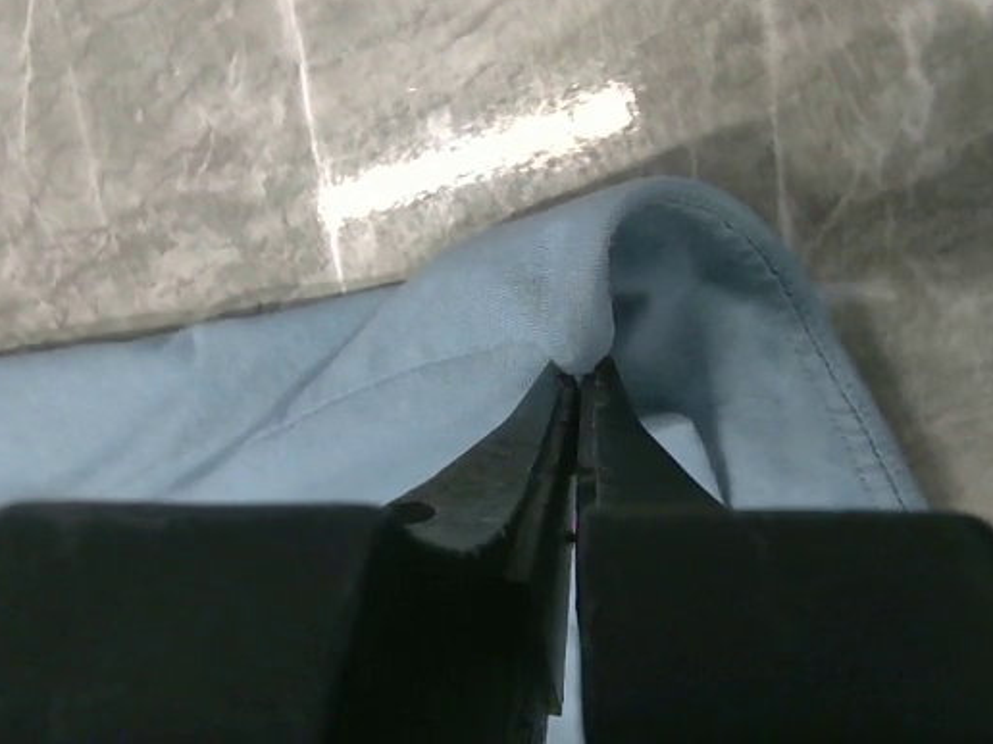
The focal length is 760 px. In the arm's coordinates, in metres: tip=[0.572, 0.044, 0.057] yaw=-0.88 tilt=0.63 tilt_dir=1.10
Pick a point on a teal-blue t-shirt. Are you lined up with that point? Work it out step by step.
Teal-blue t-shirt: pixel (518, 320)
Where the gripper would land if lowered straight down: (619, 326)
Offset right in the picture ≈ -0.020 m
Offset up in the picture ≈ 0.004 m
Picture right, in the arm's axes = (cos(yaw), sin(yaw)) = (cos(-0.88), sin(-0.88)) = (0.637, -0.771)
Picture up, in the arm's axes = (-sin(yaw), cos(yaw)) = (0.771, 0.637)
Move = offset right × picture right + offset up × picture up = -0.020 × (0.637, -0.771) + 0.004 × (0.771, 0.637) = (-0.010, 0.018) m
New position = tip + move = (0.572, 0.044) + (-0.010, 0.018) = (0.562, 0.062) m
Distance to move = √((-0.010)² + 0.018²) = 0.021 m
Lined up (within 0.02 m)? 0.021 ≥ 0.02, so no
